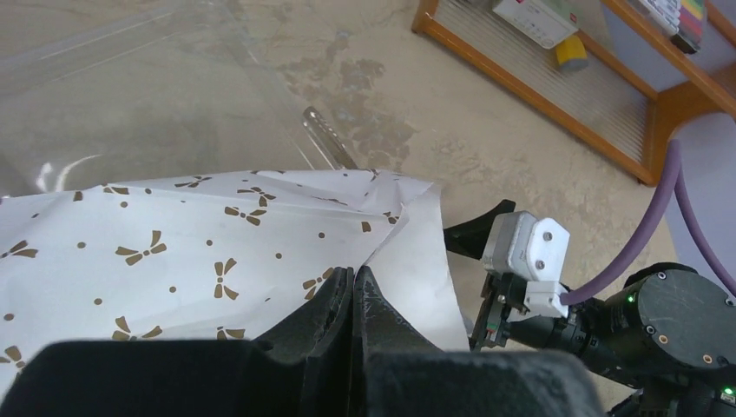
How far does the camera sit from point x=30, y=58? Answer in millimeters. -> About 308 millimeters.
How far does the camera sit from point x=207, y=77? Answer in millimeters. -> About 367 millimeters.
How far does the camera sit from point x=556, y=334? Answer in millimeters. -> About 279 millimeters.
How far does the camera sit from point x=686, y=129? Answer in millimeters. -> About 642 millimeters.
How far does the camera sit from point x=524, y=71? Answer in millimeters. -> About 547 millimeters.
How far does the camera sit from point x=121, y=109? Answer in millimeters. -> About 330 millimeters.
